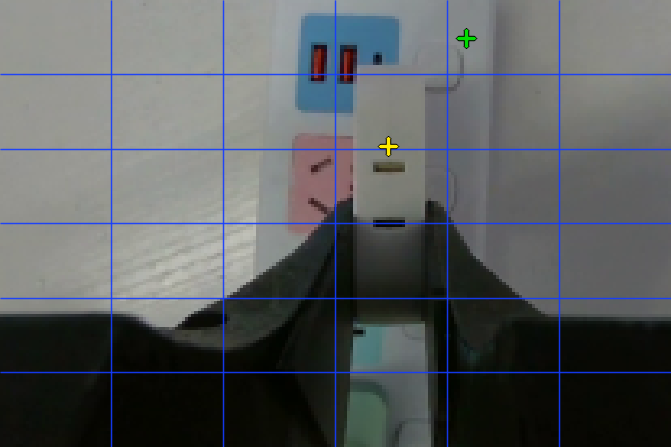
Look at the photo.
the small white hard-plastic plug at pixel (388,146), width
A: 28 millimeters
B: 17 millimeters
B
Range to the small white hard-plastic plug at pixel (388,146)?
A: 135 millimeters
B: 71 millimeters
A
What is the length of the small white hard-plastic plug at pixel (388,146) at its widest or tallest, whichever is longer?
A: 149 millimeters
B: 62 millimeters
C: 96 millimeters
B
